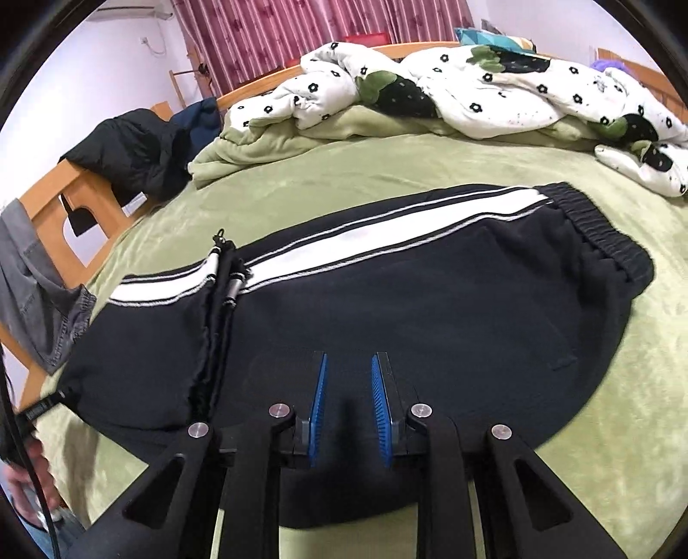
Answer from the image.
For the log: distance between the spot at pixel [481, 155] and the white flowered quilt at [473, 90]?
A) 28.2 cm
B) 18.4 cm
B
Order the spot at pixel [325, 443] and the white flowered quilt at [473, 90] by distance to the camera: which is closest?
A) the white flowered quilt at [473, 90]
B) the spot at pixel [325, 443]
B
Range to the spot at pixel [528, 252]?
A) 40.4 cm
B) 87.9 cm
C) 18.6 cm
C
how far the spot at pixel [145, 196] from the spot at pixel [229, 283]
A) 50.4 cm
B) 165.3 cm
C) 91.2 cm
C
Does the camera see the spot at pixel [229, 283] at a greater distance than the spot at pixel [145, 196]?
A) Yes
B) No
B
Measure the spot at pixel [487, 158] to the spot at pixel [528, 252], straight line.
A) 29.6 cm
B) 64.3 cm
A
